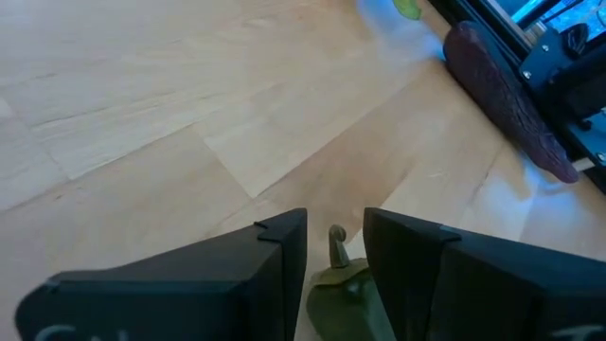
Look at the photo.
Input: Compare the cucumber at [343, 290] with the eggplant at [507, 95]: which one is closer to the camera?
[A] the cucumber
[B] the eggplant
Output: A
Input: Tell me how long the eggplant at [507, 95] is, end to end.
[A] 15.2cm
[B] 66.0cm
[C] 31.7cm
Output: A
